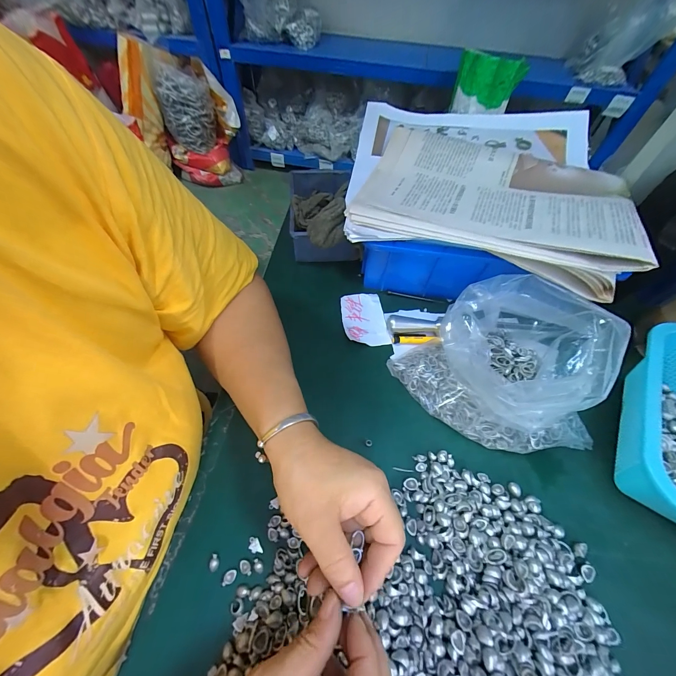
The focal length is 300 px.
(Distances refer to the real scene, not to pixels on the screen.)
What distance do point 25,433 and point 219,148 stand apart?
2.34 meters

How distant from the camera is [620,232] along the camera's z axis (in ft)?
0.90

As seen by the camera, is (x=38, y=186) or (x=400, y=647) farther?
(x=400, y=647)

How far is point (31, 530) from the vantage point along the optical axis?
14.8 cm

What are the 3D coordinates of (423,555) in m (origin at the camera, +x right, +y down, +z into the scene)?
(0.069, 0.176, 0.242)

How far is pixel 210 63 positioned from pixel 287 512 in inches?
106.71

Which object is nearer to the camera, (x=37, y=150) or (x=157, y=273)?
(x=37, y=150)

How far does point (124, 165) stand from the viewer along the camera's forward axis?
0.525ft

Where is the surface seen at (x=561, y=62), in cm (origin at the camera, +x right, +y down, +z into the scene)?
(92.7, -114.4, 124.3)

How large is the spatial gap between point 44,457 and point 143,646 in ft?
0.55

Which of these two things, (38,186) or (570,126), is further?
(570,126)

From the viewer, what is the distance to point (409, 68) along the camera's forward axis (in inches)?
58.36

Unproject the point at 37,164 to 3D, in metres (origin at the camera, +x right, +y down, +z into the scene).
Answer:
(-0.124, -0.072, 0.124)

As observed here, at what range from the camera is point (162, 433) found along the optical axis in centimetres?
20.3

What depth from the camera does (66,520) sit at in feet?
0.54

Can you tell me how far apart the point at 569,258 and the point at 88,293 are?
1.193 feet

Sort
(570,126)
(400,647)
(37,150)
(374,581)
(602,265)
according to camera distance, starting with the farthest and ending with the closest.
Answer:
1. (570,126)
2. (602,265)
3. (400,647)
4. (374,581)
5. (37,150)

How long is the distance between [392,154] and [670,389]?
41.4 centimetres

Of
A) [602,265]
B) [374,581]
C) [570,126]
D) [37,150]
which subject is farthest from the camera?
[570,126]

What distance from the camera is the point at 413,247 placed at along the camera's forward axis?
321 mm

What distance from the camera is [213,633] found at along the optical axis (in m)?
0.21

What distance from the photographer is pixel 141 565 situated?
19.8cm

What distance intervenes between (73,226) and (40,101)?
4.8 centimetres
